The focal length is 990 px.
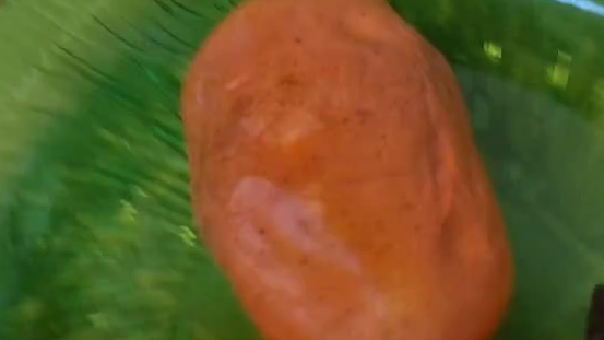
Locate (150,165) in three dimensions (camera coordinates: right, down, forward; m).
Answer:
(-0.040, -0.001, 0.260)

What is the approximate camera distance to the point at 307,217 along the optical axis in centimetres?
21.0

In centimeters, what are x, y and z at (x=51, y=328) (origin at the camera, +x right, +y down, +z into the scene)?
(-6.1, 3.9, 24.3)

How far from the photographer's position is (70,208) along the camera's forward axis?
25.2 centimetres

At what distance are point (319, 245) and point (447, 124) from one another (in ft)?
0.13

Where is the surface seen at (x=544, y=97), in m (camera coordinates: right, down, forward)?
(0.064, -0.019, 0.265)

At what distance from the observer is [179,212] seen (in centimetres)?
26.0

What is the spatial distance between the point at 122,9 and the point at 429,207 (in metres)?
0.09

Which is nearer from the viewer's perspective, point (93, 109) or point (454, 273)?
point (454, 273)

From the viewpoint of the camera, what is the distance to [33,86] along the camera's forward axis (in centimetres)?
24.3

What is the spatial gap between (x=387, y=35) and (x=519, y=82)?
0.06 metres

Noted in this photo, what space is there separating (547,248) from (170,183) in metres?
0.10

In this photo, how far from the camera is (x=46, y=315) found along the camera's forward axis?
243 mm

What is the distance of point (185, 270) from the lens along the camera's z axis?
25.5 centimetres

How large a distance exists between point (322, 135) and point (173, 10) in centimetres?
6.2

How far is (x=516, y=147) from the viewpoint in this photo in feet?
0.87

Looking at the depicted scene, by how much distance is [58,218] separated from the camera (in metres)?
0.25

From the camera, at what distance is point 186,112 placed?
0.23 metres

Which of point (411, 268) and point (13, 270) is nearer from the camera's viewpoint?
point (411, 268)

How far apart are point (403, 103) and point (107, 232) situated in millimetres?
88

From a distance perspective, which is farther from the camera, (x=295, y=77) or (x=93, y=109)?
(x=93, y=109)
